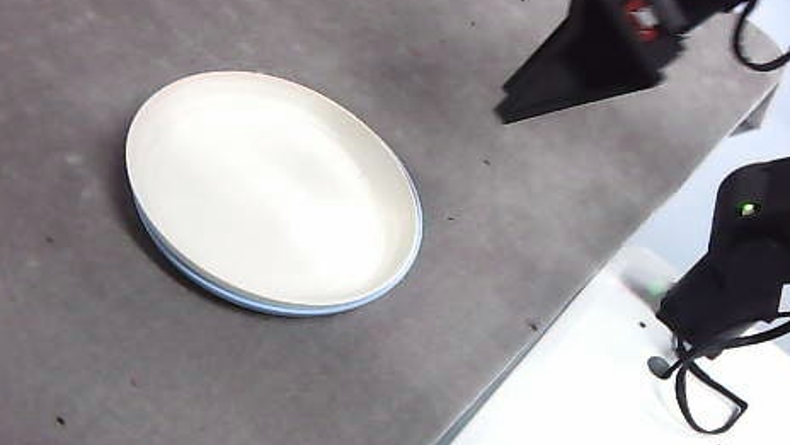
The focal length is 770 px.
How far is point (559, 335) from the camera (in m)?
0.563
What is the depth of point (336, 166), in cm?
58.1
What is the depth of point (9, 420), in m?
0.409
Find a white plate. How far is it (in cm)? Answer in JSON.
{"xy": [268, 191], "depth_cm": 54.6}
